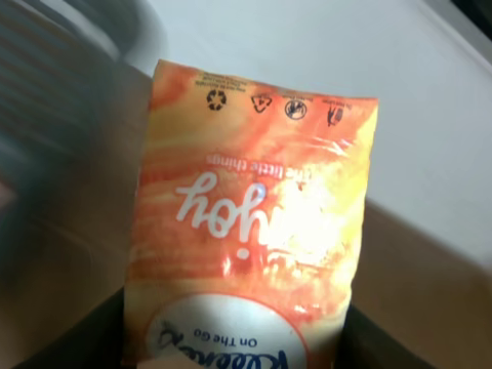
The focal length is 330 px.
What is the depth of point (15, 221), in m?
0.38
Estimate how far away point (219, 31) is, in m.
0.53
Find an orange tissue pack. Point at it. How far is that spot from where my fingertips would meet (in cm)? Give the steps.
Where the fingertips would meet: at (219, 302), depth: about 9.5 cm
Orange tissue pack: at (246, 229), depth: about 6.9 cm
Forward = object depth - fingertip depth = 6.9 - 9.5 = -2.6 cm
Right of the fingertips: about 0.6 cm
Down from the fingertips: about -2.5 cm
Distance = sqrt(forward^2 + right^2 + down^2) = sqrt((-2.6)^2 + 0.6^2 + (-2.5)^2) = 3.7 cm
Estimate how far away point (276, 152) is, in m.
0.07
